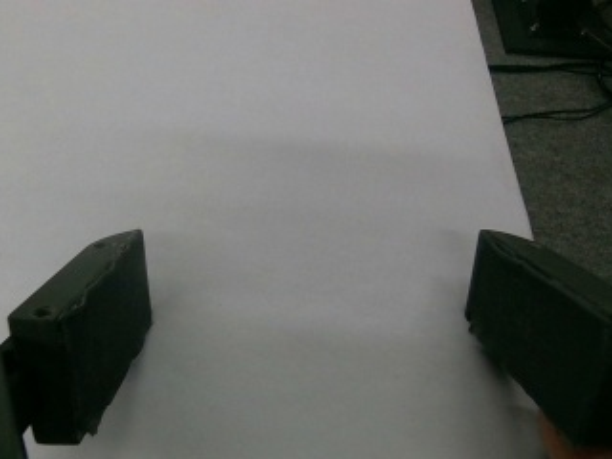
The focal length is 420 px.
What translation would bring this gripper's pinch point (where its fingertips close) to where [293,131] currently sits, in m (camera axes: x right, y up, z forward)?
(-0.004, 0.038, 0.022)

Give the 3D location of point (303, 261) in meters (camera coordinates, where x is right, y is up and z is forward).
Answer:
(-0.001, -0.009, 0.113)

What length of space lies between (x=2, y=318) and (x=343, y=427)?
0.277ft

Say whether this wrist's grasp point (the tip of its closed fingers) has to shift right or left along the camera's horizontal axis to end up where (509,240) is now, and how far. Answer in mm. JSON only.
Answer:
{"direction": "right", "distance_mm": 40}

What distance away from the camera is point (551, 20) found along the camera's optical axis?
1.259m

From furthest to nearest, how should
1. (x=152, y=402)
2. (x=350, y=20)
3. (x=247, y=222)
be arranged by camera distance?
1. (x=350, y=20)
2. (x=247, y=222)
3. (x=152, y=402)

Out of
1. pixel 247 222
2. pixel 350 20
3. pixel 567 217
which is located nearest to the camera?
pixel 247 222

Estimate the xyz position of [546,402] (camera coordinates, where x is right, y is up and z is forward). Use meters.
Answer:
(0.041, -0.029, 0.074)

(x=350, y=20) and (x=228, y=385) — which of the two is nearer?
(x=228, y=385)

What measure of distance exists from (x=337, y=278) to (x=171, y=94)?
85mm

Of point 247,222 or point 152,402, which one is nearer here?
point 152,402

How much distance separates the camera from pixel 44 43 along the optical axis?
14.7 centimetres

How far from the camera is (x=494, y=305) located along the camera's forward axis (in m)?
0.084

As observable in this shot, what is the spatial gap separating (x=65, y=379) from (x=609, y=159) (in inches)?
50.56

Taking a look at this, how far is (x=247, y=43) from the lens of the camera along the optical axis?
154mm

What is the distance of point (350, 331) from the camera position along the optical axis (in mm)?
105

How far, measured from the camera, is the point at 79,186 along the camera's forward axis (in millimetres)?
118

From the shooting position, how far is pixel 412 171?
13.0cm

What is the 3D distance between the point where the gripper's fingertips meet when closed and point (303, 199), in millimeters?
18

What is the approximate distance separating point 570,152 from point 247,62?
1.148 m

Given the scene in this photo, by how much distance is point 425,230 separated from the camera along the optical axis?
12.1cm

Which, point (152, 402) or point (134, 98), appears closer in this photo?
point (152, 402)

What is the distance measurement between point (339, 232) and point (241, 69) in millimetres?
72

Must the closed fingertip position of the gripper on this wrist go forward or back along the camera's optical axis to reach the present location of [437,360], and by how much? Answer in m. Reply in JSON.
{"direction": "back", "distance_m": 0.021}

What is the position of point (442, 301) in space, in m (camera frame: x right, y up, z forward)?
(0.033, -0.018, 0.105)

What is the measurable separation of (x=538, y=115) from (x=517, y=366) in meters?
1.230

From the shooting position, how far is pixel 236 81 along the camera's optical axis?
14.4 cm
